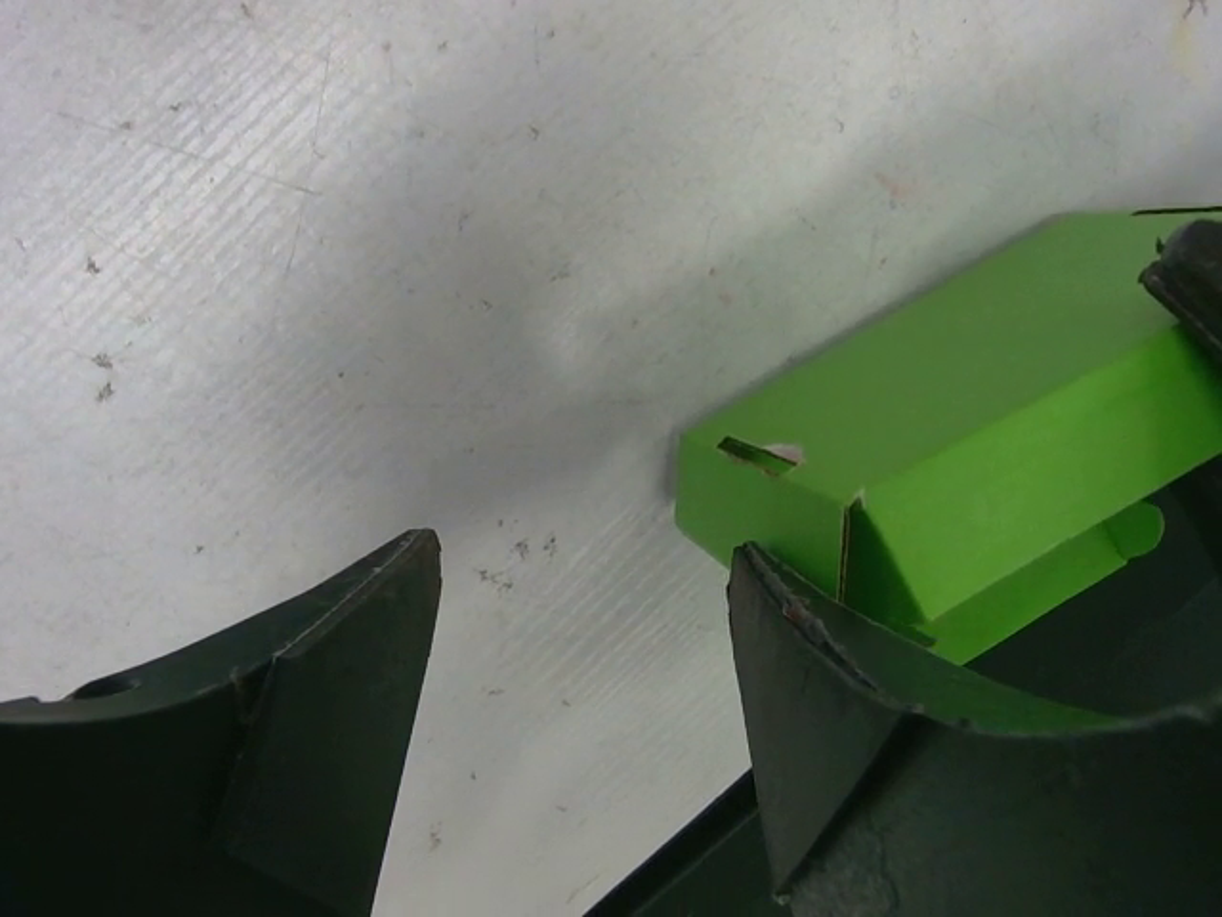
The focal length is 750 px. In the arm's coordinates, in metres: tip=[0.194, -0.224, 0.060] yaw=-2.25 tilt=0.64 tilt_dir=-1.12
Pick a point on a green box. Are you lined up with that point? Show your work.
Green box: pixel (951, 469)
Going straight down, the gripper lands at: (533, 477)
Offset right in the picture ≈ 0.060 m
Offset up in the picture ≈ 0.021 m
Picture right, in the arm's axes = (cos(yaw), sin(yaw)) = (cos(-2.25), sin(-2.25)) = (-0.628, -0.778)
Picture up, in the arm's axes = (-sin(yaw), cos(yaw)) = (0.778, -0.628)
Move = offset right * picture right + offset up * picture up = 0.060 * (-0.628, -0.778) + 0.021 * (0.778, -0.628) = (-0.021, -0.060) m
New position = tip + move = (0.194, -0.224) + (-0.021, -0.060) = (0.173, -0.284) m
Distance to move = sqrt((-0.021)^2 + (-0.060)^2) = 0.064 m
Lined up (within 0.02 m)? 0.064 >= 0.02, so no
